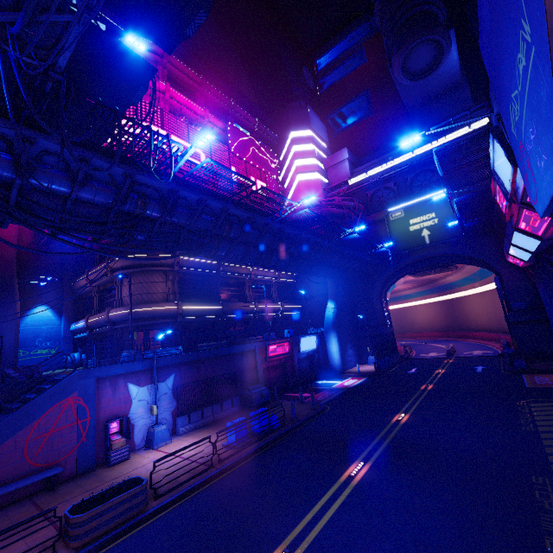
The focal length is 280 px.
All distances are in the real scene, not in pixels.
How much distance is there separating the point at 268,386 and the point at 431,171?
32.2m

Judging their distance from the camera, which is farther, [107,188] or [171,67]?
[171,67]

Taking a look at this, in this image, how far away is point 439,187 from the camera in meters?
34.1

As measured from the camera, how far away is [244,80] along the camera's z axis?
69.5 meters

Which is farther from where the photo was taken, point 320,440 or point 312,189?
point 312,189

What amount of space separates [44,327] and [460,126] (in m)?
49.9

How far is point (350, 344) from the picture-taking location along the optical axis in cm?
3419

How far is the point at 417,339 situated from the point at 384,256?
3881 centimetres

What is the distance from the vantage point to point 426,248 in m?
32.1

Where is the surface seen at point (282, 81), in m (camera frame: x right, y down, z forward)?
(1.26, -38.01, 53.94)

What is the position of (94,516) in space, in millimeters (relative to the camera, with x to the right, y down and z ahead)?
(-5391, 7107, 8195)

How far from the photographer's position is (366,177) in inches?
1494

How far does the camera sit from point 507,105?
24.6ft

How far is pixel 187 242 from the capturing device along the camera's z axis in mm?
15008

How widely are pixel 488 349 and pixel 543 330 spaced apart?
11577 millimetres

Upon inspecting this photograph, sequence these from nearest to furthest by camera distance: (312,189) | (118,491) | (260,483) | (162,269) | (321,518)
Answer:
(321,518), (118,491), (260,483), (162,269), (312,189)

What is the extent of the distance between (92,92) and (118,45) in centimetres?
351

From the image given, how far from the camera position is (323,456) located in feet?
39.2

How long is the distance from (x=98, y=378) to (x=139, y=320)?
9.18 meters

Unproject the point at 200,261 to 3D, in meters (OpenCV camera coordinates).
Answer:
(-7.58, -1.50, 27.42)

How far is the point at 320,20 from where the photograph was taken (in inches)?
2283

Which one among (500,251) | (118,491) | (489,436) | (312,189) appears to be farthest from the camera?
(312,189)

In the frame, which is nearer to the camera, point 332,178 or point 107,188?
point 107,188
